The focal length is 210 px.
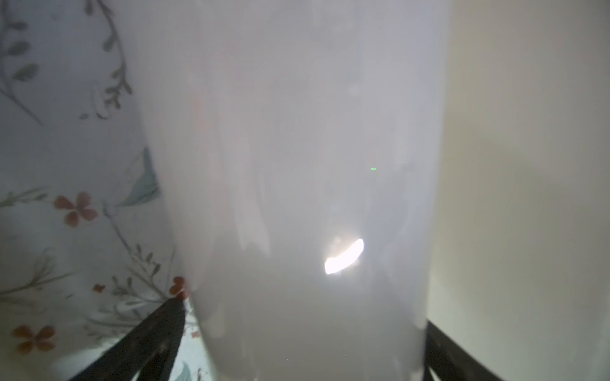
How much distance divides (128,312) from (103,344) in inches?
0.65

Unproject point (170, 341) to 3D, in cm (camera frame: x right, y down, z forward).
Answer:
(-4.4, 5.3, 7.9)

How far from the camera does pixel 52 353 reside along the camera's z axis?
0.083m

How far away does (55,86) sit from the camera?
0.066 meters

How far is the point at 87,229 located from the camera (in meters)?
0.077

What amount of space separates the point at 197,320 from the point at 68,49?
0.109m

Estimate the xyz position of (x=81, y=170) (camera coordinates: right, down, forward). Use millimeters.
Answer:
(-71, -6, 72)

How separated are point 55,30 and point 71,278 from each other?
0.257 feet

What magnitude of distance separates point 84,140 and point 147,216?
0.100 ft

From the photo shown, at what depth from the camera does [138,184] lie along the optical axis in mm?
78

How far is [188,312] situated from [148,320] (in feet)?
0.091

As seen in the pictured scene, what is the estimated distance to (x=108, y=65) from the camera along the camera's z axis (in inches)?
2.68

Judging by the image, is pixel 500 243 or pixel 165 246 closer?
pixel 165 246

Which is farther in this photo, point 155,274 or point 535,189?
point 535,189

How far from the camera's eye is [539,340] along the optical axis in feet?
0.502

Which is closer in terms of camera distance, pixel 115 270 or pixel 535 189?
pixel 115 270

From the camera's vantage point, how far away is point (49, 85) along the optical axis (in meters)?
0.065

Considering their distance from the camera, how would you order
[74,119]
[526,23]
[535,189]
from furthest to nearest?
1. [535,189]
2. [526,23]
3. [74,119]

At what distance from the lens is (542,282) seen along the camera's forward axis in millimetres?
139

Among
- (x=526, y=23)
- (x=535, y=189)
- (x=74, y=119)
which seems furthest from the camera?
(x=535, y=189)

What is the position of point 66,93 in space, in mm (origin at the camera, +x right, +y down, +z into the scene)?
(-70, -28, 67)

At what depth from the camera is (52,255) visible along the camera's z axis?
76 mm
